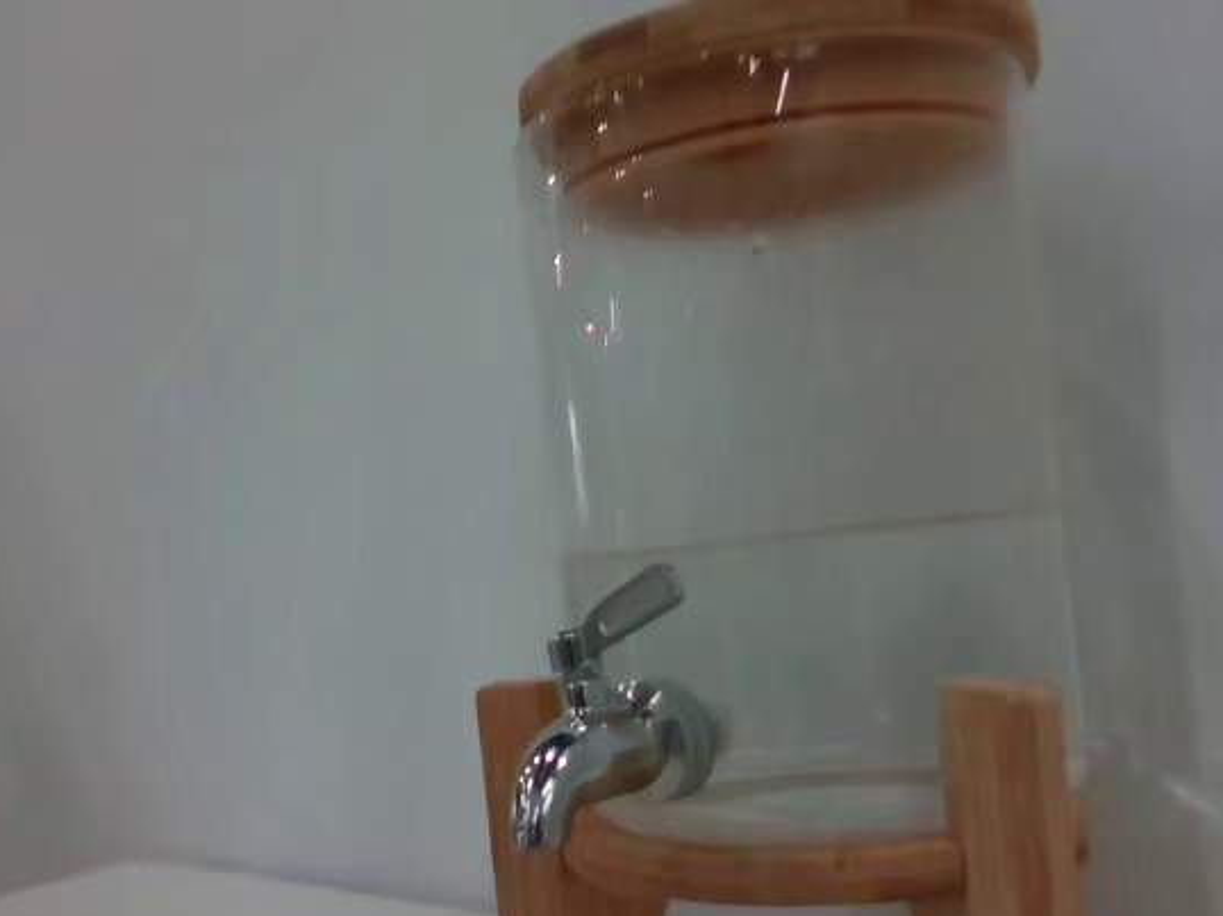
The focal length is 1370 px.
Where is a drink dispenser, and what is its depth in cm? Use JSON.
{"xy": [794, 353], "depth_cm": 36.1}
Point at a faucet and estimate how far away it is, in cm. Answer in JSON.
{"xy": [639, 737], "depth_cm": 35.9}
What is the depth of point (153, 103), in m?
0.844
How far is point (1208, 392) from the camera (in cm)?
45.5
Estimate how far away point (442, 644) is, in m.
0.718
